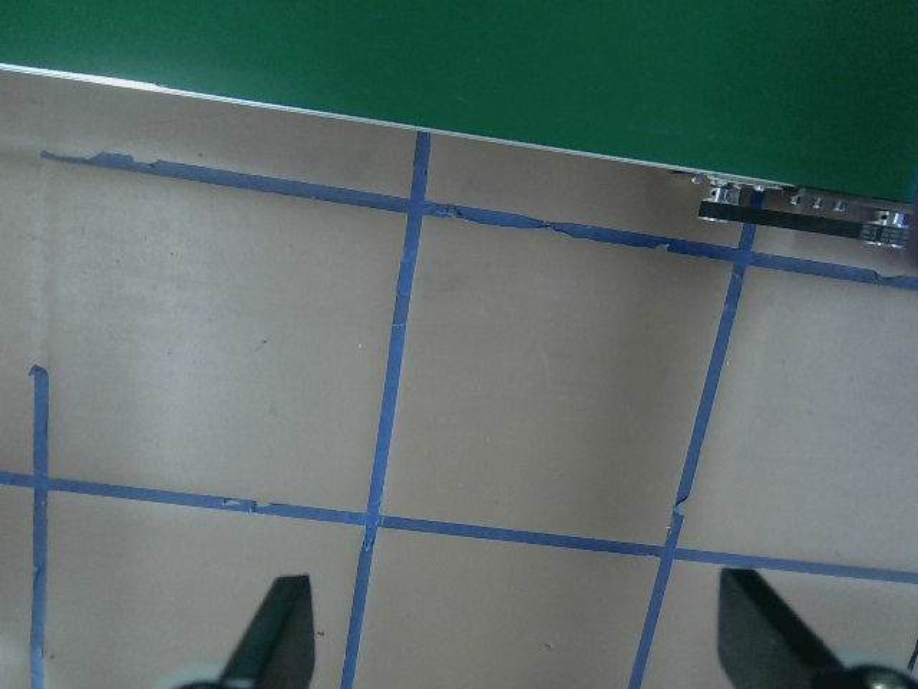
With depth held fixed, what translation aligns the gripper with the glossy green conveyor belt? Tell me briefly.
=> 18.2 centimeters right and 18.4 centimeters up, roughly.
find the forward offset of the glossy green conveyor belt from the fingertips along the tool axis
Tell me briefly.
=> 24.2 centimeters along the approach axis.
